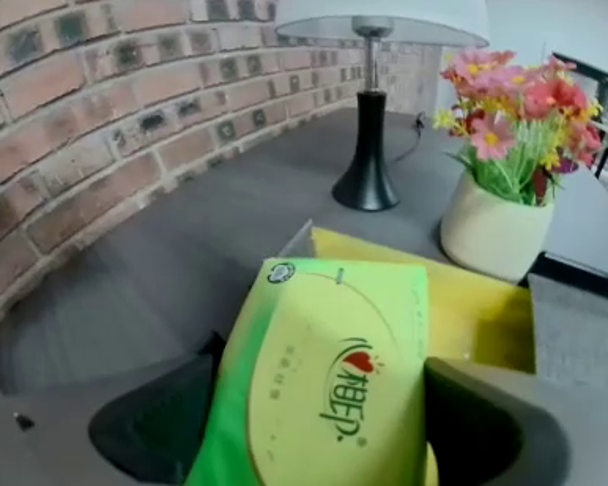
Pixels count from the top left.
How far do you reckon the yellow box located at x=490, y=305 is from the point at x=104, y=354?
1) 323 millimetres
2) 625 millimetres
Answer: 1)
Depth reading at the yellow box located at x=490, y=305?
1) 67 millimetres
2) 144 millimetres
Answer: 2)
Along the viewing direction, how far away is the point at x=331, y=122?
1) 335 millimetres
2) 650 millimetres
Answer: 2)
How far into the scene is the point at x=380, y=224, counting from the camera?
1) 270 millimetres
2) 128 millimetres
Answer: 1)
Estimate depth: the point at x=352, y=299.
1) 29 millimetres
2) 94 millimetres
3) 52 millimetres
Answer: 2)
